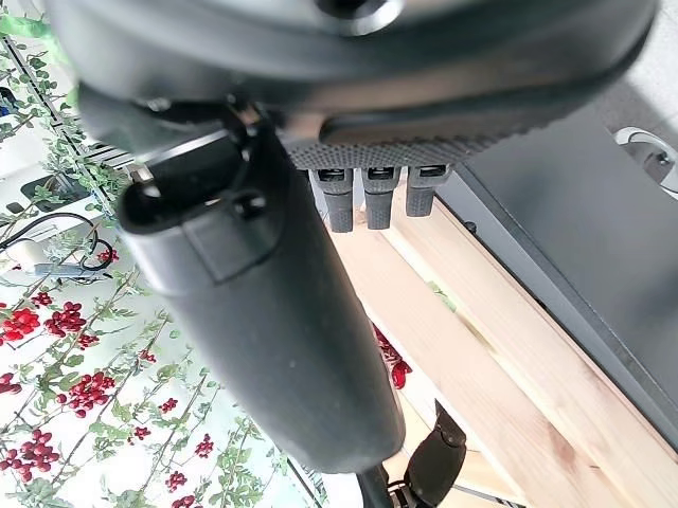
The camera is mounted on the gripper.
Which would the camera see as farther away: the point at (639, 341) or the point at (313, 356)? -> The point at (639, 341).
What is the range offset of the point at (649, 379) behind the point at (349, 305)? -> 194 millimeters.
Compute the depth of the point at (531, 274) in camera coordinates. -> 279 millimeters.
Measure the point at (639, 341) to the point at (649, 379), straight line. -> 32 millimeters.
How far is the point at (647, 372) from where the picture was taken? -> 266 millimeters.
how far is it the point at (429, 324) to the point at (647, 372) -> 193 millimeters.
